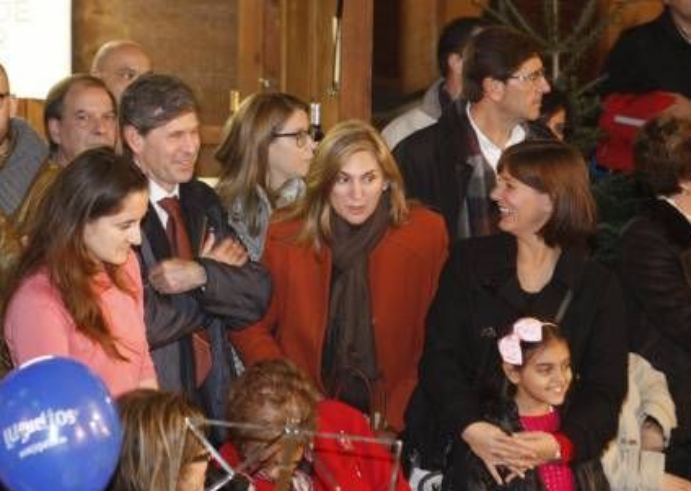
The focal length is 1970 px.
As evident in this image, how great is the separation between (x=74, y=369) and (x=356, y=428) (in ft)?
3.82

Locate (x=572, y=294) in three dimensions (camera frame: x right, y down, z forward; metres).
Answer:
(0.70, 0.15, 6.13)

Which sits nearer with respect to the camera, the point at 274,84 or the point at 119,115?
the point at 119,115

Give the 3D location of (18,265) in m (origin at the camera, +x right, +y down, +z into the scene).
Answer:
(-0.96, 0.06, 5.75)

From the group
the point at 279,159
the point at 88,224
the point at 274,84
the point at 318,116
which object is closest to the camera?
the point at 88,224

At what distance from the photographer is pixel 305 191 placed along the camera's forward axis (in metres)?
6.49

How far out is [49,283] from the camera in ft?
18.3

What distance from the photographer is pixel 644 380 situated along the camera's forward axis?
633cm

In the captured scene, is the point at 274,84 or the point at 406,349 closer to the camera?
the point at 406,349

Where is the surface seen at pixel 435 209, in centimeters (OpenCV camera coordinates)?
(33, -13, 734)

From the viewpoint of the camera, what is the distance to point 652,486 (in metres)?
6.13

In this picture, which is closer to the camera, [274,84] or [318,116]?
[318,116]

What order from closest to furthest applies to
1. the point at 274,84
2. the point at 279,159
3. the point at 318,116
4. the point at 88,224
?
the point at 88,224 < the point at 279,159 < the point at 318,116 < the point at 274,84

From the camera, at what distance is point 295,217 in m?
6.47

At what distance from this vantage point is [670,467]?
6293 mm

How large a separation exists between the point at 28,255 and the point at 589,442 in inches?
68.5

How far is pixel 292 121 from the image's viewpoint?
6.78 meters

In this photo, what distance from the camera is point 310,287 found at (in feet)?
20.9

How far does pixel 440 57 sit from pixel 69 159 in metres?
2.05

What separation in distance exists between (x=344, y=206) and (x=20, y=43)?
11.1ft

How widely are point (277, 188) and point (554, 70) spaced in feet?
7.89

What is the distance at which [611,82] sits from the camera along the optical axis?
31.5 ft

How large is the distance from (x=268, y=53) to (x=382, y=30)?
223 inches
